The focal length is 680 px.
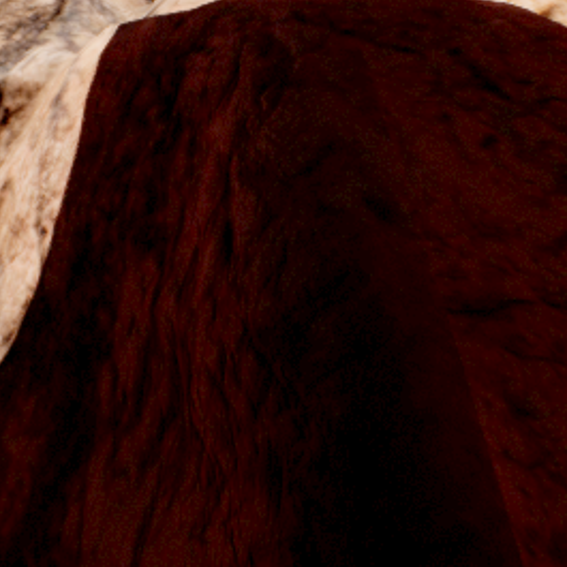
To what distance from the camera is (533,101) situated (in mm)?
2052

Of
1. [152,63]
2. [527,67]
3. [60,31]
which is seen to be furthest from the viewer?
[60,31]

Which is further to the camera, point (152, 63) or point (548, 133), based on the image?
point (152, 63)

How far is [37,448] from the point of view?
280 centimetres

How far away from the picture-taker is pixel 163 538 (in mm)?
1849

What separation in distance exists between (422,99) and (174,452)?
1.21 meters

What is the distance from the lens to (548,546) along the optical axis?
53.9 inches

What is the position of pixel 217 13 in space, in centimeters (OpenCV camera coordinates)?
(-24, -100, 237)

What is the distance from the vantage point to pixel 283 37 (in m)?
2.01

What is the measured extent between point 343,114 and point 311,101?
96mm

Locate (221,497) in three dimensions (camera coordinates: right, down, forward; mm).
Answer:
(-135, 431, 1592)

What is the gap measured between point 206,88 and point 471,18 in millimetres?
918

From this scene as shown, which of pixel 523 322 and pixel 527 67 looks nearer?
pixel 523 322

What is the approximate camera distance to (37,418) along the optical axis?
9.47 ft

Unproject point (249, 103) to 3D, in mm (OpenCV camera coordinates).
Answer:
(-96, -510, 1863)

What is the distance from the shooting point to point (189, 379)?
181 centimetres

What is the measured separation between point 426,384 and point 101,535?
4.35 ft

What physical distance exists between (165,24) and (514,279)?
1.85 meters

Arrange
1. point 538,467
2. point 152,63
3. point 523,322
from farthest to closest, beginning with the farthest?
1. point 152,63
2. point 523,322
3. point 538,467

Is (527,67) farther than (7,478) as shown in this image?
No

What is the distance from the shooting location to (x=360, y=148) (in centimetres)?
169

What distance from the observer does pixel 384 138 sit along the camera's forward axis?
1765mm

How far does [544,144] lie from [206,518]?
1.32 metres
